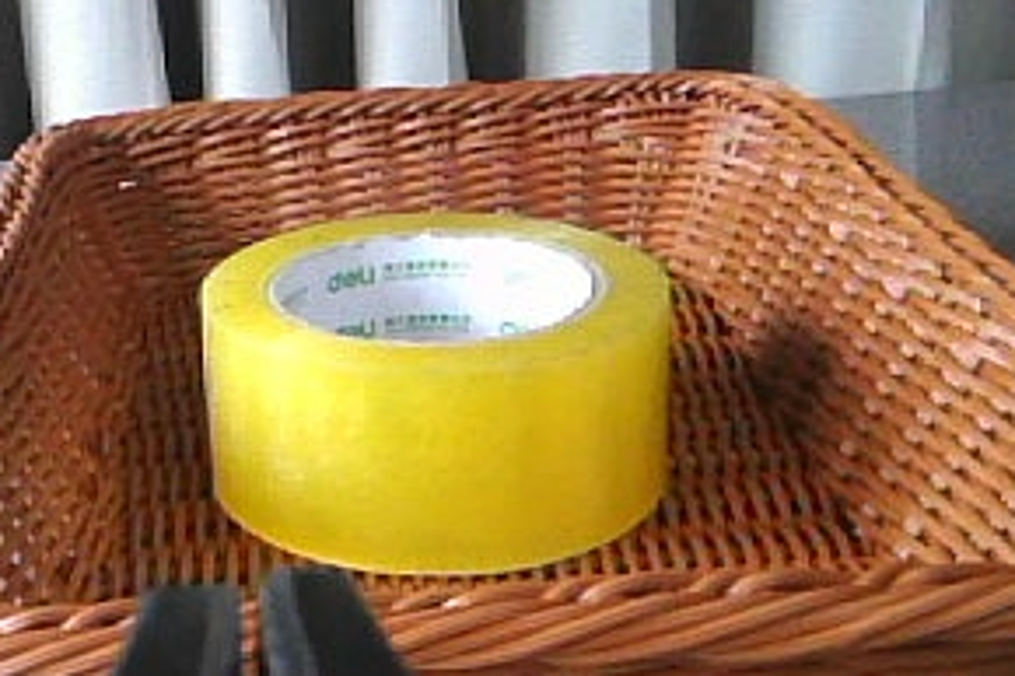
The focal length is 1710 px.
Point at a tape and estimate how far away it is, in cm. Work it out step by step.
Location: (439, 383)
Edges: (208, 394), (666, 394)
Apparent span = 666 − 208 = 458 px
Real span ≈ 10.4 cm
Depth = focal length × real span / apparent span = 1710 × 10.4 / 458 = 38.8 cm
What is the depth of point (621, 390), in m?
0.37
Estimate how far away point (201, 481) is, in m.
0.43
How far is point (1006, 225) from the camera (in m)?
0.60
